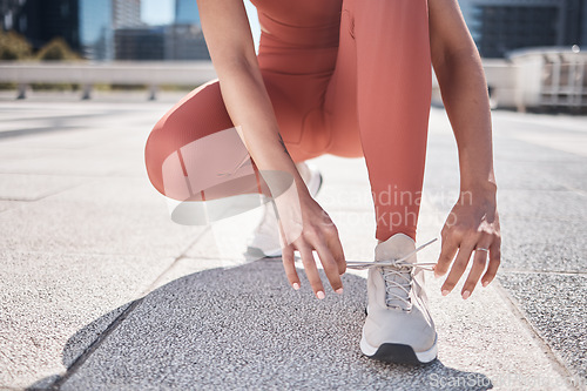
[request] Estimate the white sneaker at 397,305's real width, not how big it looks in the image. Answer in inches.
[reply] 3.3 in.
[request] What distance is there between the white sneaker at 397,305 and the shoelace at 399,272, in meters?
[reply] 0.049 m.
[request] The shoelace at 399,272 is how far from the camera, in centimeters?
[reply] 108.5 cm.
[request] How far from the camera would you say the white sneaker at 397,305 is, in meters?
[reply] 1.067 m.
